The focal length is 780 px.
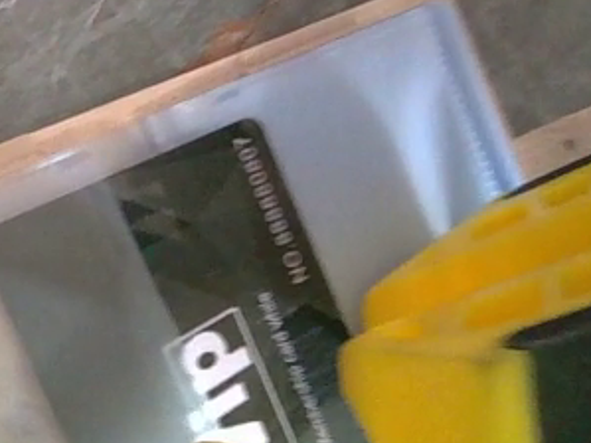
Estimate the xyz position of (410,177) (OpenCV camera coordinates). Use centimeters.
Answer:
(2.2, -0.9, 16.0)

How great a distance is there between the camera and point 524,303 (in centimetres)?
11.0

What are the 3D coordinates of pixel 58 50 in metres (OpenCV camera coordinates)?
(-0.039, -0.028, 0.123)

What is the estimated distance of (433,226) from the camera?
0.528ft

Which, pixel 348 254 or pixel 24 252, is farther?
pixel 348 254

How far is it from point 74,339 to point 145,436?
18 mm

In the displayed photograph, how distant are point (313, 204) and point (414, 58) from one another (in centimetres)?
4.7

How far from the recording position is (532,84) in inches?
7.79

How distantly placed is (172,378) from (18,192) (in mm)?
37

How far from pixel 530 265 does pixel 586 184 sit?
0.019 meters

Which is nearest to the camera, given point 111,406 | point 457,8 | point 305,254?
point 111,406

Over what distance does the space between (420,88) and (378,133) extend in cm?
1.8

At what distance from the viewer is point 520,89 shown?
0.195 metres

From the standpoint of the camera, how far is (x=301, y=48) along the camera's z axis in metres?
0.153

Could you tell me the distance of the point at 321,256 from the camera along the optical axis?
0.464 ft

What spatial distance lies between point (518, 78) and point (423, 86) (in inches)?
1.49

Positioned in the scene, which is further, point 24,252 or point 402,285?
point 402,285

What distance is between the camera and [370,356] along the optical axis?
0.389 feet

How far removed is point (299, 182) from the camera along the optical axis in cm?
14.2

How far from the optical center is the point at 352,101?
155 millimetres

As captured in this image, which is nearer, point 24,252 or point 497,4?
point 24,252

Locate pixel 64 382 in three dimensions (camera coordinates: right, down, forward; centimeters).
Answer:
(-3.4, 2.4, 11.2)

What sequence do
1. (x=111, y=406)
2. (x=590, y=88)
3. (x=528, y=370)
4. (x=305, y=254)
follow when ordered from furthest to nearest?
(x=590, y=88)
(x=305, y=254)
(x=111, y=406)
(x=528, y=370)
